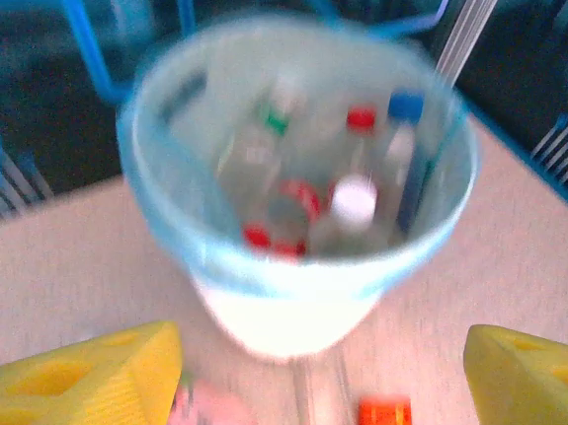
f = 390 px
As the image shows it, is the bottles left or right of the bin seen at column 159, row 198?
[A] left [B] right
[B]
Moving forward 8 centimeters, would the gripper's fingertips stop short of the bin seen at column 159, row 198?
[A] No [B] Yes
[B]
